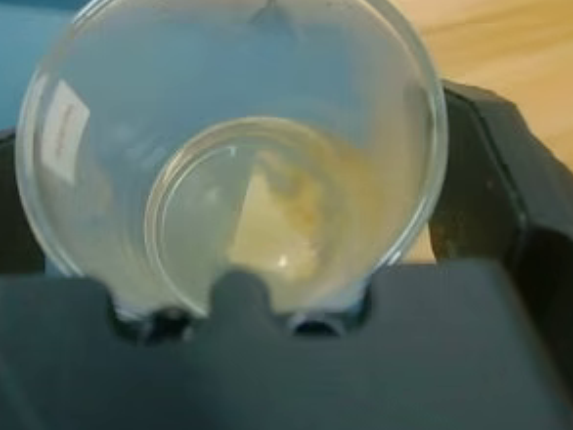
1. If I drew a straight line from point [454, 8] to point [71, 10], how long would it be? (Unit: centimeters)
17.5 centimeters
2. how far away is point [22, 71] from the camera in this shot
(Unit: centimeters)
25.0 centimeters
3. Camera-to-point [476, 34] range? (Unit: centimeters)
25.3 centimeters
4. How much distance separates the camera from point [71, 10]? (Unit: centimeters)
25.7 centimeters
